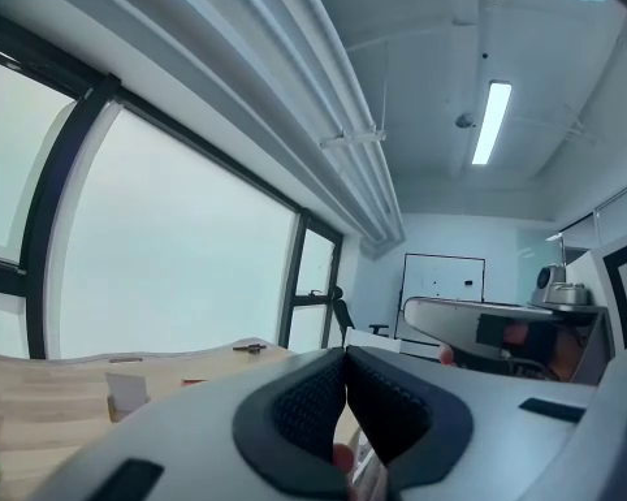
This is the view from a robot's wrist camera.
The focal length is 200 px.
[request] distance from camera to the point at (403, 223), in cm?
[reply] about 306.8 centimeters
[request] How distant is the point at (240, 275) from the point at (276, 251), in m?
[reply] about 0.403 meters
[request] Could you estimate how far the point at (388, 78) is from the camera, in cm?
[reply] about 154.1 centimeters
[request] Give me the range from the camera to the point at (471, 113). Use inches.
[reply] about 55.7 inches
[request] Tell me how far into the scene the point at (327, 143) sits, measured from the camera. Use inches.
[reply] about 44.0 inches
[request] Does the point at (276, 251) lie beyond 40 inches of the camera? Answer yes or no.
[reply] yes
